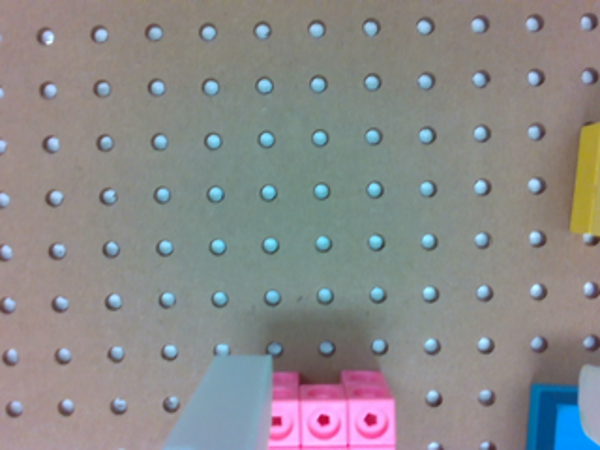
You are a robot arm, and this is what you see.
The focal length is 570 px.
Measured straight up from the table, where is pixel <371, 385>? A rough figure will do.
Its height is 21 millimeters.
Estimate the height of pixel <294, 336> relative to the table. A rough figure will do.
It's 0 millimeters up.
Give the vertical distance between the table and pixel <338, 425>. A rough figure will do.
It's 39 millimeters up.
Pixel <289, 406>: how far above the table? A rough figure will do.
Its height is 40 millimeters.
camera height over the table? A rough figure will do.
The camera is at 273 millimeters.
